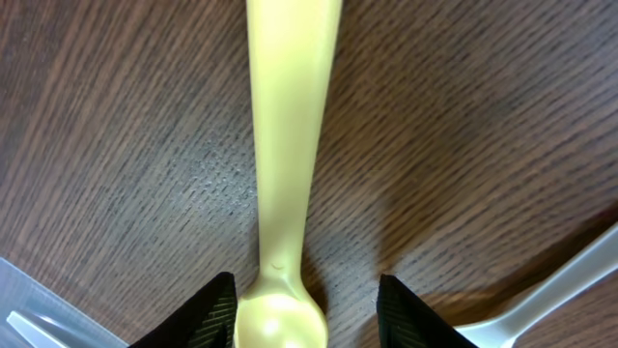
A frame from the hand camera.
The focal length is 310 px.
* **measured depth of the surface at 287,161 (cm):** 8
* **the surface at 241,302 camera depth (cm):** 10
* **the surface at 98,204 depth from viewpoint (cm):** 11
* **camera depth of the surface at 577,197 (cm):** 8
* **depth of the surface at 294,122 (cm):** 8
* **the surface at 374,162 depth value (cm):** 9
